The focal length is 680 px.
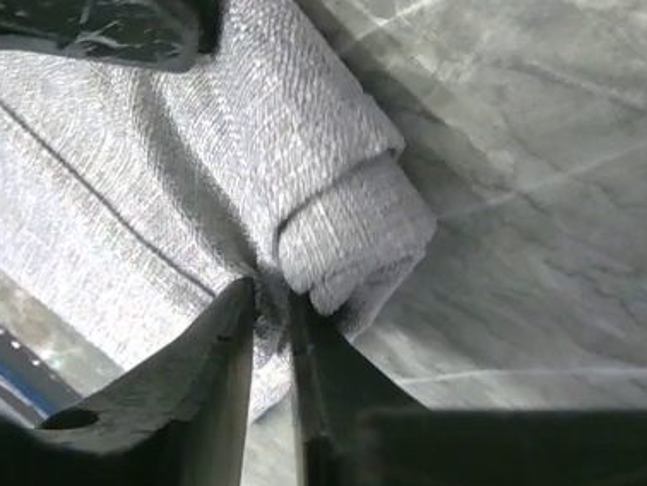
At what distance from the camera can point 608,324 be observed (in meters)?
0.12

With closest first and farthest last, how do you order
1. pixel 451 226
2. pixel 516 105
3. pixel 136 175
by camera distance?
pixel 516 105 < pixel 451 226 < pixel 136 175

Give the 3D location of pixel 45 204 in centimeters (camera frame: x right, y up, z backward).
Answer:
(-8.0, 1.1, -19.0)

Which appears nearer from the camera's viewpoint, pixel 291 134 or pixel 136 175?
pixel 291 134

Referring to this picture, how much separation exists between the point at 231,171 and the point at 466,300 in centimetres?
5.2

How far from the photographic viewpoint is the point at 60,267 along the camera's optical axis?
8.30 inches

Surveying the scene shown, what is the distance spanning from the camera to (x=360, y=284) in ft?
0.42

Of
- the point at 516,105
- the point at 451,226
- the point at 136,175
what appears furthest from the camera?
the point at 136,175

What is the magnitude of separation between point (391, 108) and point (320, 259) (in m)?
0.03

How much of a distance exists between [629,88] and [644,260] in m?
0.03

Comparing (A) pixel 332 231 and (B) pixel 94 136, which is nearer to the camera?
(A) pixel 332 231

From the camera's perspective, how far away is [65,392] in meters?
0.35

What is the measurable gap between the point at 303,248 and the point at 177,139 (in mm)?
41

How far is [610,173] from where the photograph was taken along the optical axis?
0.10m

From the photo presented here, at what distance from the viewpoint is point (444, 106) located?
0.10 metres

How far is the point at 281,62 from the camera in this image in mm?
107

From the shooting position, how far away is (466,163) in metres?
0.11

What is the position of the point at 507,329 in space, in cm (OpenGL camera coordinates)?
(3.5, -1.7, -13.2)

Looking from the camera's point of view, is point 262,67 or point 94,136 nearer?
point 262,67

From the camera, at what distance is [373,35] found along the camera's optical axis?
103mm

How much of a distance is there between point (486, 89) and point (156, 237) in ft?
0.32

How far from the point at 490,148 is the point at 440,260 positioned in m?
0.03

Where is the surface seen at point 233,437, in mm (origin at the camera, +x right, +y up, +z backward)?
(-15, -33, -116)
